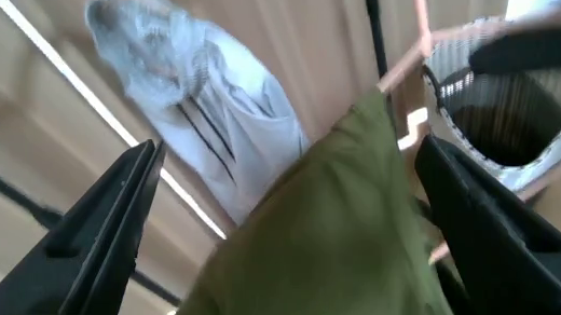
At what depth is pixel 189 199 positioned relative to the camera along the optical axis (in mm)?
919

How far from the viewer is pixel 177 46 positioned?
1.354 ft

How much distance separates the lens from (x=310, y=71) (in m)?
0.940

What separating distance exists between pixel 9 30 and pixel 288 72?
0.585 metres

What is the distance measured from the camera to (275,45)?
2.778 feet

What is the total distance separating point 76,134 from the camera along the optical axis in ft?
2.240

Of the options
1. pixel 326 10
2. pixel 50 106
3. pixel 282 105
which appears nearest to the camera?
pixel 282 105

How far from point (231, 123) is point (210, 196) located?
0.530 metres

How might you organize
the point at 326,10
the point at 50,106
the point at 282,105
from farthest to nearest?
the point at 326,10 > the point at 50,106 > the point at 282,105

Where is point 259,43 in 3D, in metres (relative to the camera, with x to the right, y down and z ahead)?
(-0.050, -0.265, 0.820)

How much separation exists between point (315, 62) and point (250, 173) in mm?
487

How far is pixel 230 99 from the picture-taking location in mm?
409

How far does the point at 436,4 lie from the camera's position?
109.6 cm

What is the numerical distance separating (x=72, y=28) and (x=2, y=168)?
28.8 centimetres

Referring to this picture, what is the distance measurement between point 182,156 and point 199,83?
0.344 metres

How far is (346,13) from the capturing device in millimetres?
897

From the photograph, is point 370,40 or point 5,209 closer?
point 5,209

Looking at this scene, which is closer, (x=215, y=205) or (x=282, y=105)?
(x=282, y=105)

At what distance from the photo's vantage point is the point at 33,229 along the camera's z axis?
29.51 inches

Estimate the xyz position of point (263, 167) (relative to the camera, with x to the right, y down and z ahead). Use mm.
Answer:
(-25, 15, 509)

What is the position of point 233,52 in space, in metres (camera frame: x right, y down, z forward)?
(-0.053, -0.119, 0.397)

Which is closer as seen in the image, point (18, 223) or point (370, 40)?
point (18, 223)

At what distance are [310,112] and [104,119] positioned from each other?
1.826 feet
